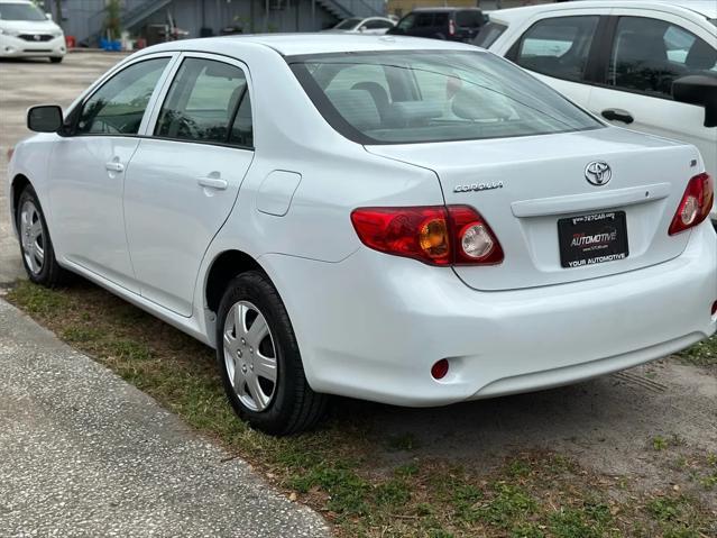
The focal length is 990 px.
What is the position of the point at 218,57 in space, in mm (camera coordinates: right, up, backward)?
(-609, 916, -4312)

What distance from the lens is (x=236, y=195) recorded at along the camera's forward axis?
383 cm

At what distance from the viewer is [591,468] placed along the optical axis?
363cm

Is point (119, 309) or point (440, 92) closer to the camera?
point (440, 92)

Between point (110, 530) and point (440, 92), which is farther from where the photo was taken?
point (440, 92)

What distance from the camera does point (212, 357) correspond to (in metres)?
4.83

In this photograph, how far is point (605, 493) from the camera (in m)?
3.44

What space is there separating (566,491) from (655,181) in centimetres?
116

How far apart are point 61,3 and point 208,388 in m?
37.1

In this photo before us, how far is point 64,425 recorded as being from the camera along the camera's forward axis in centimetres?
401

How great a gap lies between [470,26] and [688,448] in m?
27.2

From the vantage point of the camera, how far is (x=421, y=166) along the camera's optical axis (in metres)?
3.28

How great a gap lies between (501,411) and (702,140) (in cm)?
255

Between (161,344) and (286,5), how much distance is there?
42.3m

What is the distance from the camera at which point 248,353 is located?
3.87m

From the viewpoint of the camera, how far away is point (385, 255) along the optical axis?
127 inches

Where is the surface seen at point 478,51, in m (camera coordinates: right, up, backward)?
(0.56, 1.02, -4.63)

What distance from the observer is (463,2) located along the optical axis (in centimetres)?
4960

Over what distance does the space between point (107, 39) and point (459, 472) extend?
36.2 meters

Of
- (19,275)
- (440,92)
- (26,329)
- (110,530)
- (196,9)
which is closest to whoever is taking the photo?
(110,530)

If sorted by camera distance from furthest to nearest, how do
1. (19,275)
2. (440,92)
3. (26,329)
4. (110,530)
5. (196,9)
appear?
(196,9), (19,275), (26,329), (440,92), (110,530)

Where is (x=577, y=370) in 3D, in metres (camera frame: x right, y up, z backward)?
(0.76, -0.35, -3.43)

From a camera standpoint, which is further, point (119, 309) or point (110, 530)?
point (119, 309)
